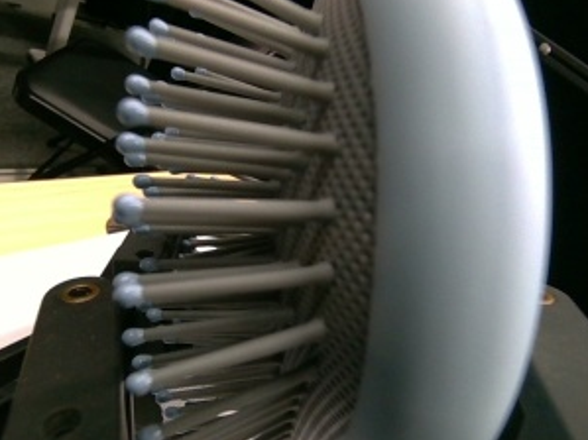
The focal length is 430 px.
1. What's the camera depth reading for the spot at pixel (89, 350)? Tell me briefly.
64mm from the camera.
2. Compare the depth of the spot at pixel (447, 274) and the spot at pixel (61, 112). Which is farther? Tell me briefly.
The spot at pixel (61, 112), it's more distant.
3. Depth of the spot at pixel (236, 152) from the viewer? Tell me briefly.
72mm.
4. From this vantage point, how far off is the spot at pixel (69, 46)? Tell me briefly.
The depth is 1009mm.
